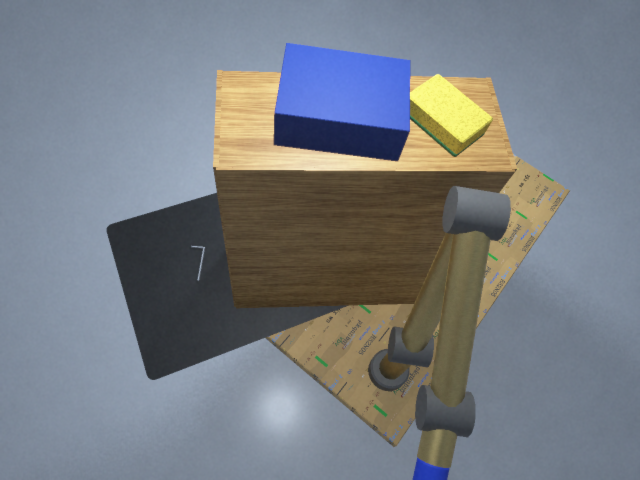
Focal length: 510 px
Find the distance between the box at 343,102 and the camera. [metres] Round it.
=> The camera is separated from the box at 343,102 by 0.63 m.
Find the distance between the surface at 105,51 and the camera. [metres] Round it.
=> The camera is separated from the surface at 105,51 by 2.35 m.
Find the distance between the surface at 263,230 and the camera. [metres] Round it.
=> The camera is separated from the surface at 263,230 by 0.79 m.
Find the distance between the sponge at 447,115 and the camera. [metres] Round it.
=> The camera is separated from the sponge at 447,115 by 0.67 m.
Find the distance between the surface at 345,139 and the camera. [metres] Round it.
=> The camera is separated from the surface at 345,139 by 0.64 m.
